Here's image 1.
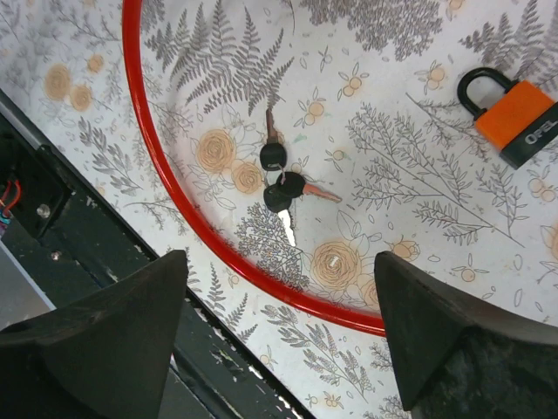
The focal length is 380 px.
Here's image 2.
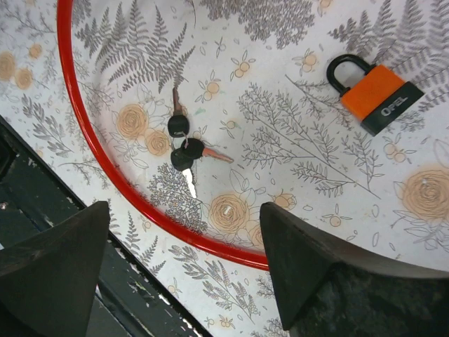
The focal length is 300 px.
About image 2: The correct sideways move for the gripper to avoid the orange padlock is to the left.
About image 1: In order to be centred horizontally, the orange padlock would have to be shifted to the left.
